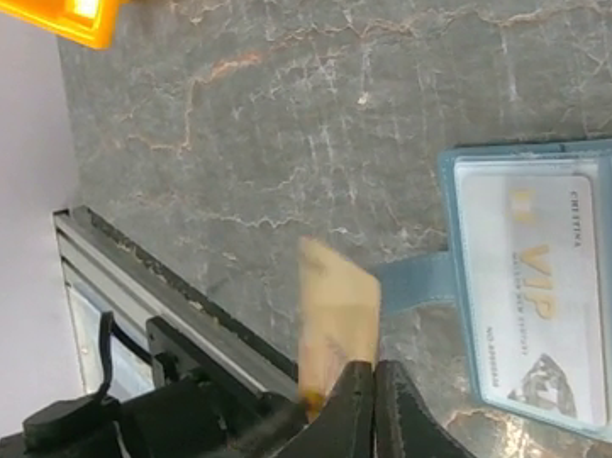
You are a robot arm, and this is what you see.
Slicing the image top to bottom at a point between the gold credit card located at (339,287) and the whitish credit card located at (528,212), would the gold credit card located at (339,287) be in the left or right half?
1. right
2. left
Answer:
2
In which direction, leftward or rightward from the camera, would a sideways sweep of the whitish credit card located at (528,212) bring it into contact with the gold credit card located at (339,287)?
1. rightward
2. leftward
Answer:
2
Dragging both straight at the camera, does the gold credit card located at (339,287) reach it before the whitish credit card located at (528,212)?
1. yes
2. no
Answer:
1
